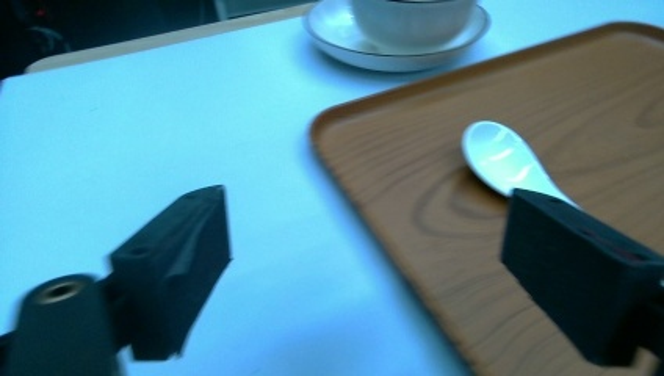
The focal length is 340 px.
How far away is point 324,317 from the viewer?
6.57 inches

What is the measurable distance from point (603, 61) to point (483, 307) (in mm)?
299

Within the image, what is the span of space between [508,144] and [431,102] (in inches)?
3.33

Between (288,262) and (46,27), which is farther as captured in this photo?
(46,27)

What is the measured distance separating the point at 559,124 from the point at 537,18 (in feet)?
0.73

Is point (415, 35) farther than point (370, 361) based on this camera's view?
Yes

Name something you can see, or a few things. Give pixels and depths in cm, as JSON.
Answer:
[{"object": "spoon", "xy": [503, 157], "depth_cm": 21.6}]

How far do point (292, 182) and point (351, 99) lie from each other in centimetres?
10.8

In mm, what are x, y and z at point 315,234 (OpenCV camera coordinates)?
(-10, 27, 200)

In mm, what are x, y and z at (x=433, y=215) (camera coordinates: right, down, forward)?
(60, 16, 204)

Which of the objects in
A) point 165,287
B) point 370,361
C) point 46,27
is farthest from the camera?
point 46,27

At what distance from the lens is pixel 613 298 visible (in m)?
0.06

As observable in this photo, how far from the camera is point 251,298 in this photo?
0.17 metres

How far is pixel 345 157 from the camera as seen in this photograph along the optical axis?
241mm

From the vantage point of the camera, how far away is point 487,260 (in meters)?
0.18

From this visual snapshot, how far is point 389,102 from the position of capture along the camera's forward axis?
10.97 inches

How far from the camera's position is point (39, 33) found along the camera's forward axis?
1.33 meters

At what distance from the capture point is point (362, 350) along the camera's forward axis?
0.510 feet
